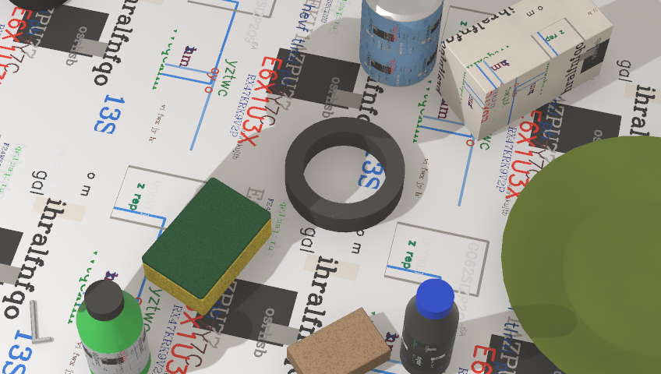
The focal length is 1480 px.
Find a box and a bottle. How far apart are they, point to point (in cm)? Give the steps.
Box: pixel (521, 61), depth ~ 132.4 cm
Bottle: pixel (429, 329), depth ~ 117.6 cm
Offset across the image ~ 24.4 cm
Depth offset = 132.4 - 117.6 = 14.8 cm
Distance = sqrt(offset across the image**2 + depth offset**2) = sqrt(24.4**2 + 14.8**2) = 28.5 cm
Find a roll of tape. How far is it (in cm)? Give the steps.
Location: (351, 137)
Edge pixels: (285, 174), (404, 174)
Size in pixels = 404 - 285 = 119 px
Real size ~ 10.6 cm
Depth = focal length * real size / size in pixels = 1480 * 10.6 / 119 = 131.8 cm
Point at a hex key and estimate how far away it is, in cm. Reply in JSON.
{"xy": [34, 326], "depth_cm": 126.5}
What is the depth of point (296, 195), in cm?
131.2
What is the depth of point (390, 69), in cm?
137.6
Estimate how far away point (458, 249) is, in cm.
131.4
